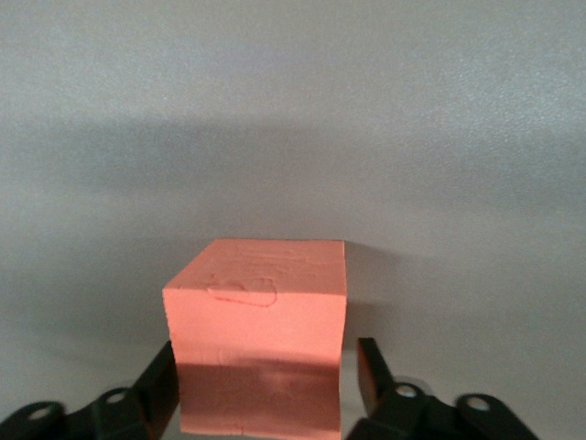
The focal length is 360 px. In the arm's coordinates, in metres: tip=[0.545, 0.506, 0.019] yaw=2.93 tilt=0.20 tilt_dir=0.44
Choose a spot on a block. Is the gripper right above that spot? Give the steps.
Block: at (255, 309)
Going straight down, the gripper lands at: (272, 350)
Offset right in the image ~ 0.004 m
Offset up in the image ~ 0.042 m
Image right, in the arm's axes = (cos(yaw), sin(yaw)) = (cos(2.93), sin(2.93)) = (-0.978, 0.210)
Image up, in the arm's axes = (-sin(yaw), cos(yaw)) = (-0.210, -0.978)
Move = offset right * image right + offset up * image up = 0.004 * (-0.978, 0.210) + 0.042 * (-0.210, -0.978) = (-0.013, -0.040) m
Target = tip + move = (0.545, 0.506) + (-0.013, -0.040) = (0.532, 0.466) m
Distance to move = sqrt((-0.013)**2 + (-0.040)**2) = 0.042 m
Lined up (within 0.02 m)? 0.042 >= 0.02, so no
